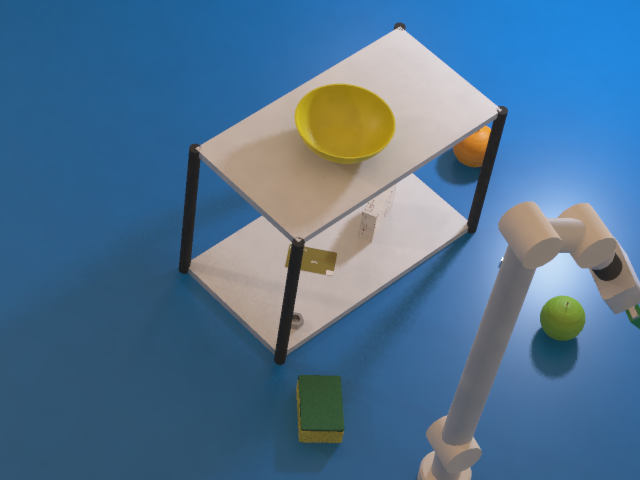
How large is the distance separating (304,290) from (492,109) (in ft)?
1.490

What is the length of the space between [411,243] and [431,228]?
54 millimetres

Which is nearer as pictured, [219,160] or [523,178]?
[219,160]

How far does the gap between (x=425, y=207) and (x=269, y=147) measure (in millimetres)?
460

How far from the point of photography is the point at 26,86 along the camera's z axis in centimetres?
372.9

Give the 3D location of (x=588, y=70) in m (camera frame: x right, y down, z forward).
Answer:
(0.527, -0.333, 3.920)

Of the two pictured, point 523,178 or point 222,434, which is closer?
point 222,434

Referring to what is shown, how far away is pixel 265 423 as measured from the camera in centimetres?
330.6

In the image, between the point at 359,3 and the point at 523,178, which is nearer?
the point at 523,178

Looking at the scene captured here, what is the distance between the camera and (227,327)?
3.423 m

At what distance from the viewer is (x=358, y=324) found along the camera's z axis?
3.458 meters

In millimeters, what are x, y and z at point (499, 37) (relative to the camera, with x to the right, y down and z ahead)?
(355, -401, 3952)

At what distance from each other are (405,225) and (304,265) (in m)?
0.213

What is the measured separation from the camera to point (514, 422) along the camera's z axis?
3362 millimetres

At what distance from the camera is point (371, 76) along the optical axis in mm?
3399

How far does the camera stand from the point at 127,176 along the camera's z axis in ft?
11.863

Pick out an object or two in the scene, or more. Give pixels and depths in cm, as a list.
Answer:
- card (316, 261): 351.8 cm
- bowl (344, 123): 331.6 cm

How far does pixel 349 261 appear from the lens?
11.574 feet
